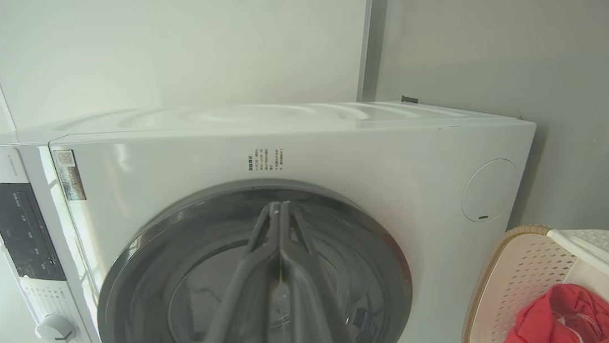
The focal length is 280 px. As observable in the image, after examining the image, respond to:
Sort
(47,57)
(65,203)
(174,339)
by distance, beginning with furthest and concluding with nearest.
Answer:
(47,57)
(174,339)
(65,203)

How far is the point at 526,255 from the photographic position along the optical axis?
0.377 meters

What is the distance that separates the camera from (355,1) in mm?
874

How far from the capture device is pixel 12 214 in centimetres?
34.3

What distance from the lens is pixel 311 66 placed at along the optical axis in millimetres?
894

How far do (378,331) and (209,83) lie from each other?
787 millimetres

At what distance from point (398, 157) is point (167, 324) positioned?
0.453 metres

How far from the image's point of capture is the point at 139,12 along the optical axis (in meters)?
0.746

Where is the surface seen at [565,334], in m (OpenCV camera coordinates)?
(0.361, 0.223, 0.350)

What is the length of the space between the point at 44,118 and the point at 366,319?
101.2cm

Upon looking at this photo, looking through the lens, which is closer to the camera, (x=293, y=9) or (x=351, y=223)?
(x=351, y=223)

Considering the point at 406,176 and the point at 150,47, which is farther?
the point at 150,47

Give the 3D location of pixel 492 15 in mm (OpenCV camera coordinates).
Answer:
(357, -296, 555)

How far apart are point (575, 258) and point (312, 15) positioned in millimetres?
837

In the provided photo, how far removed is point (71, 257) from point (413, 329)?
0.614 m

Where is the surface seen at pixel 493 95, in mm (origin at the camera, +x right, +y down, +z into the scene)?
(365, -145, 553)

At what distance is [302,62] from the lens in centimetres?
88.5

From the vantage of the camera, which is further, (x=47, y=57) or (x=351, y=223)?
(x=47, y=57)

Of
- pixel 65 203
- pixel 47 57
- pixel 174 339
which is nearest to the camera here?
pixel 65 203

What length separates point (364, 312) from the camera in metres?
0.463

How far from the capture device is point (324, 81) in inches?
36.03

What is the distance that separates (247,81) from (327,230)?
62.7 centimetres

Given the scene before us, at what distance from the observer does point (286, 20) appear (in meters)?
0.844
